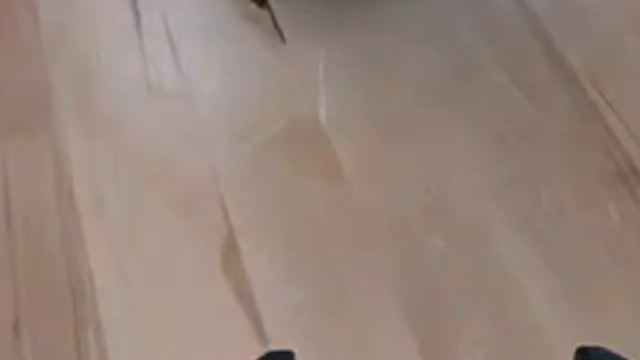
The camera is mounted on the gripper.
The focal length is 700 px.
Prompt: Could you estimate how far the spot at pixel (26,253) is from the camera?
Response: About 207mm.

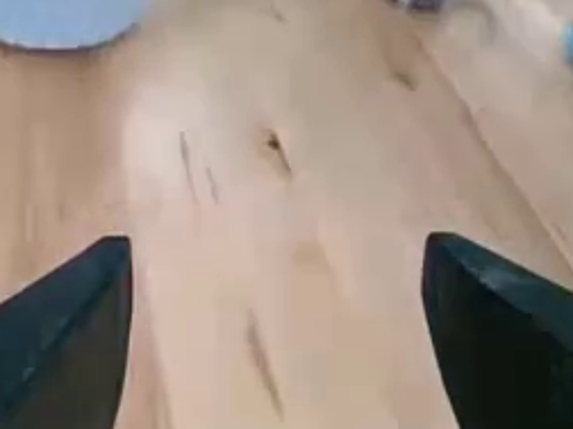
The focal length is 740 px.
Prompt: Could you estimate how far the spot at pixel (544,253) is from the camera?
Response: About 390mm.

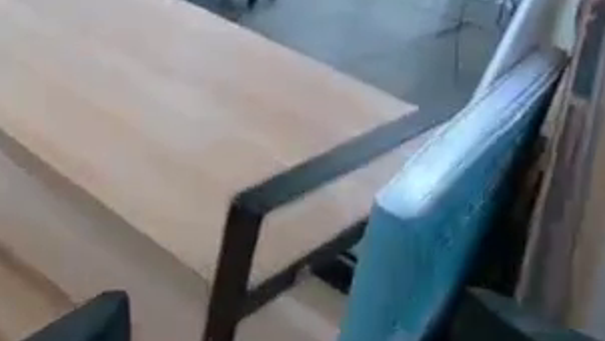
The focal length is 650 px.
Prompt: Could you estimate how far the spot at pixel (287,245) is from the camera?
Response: About 202mm.

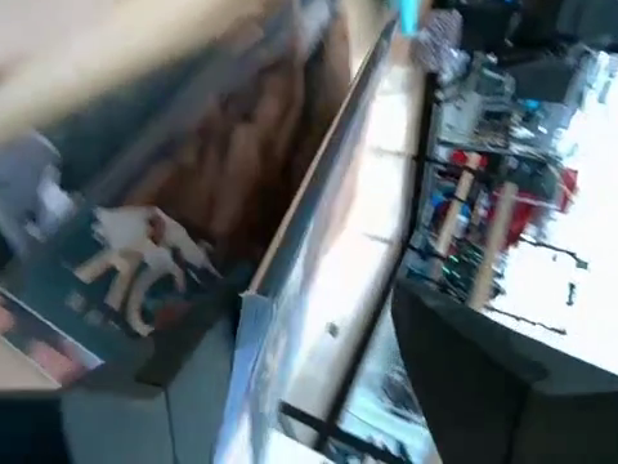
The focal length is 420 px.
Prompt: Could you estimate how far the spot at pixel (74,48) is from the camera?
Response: About 115mm.

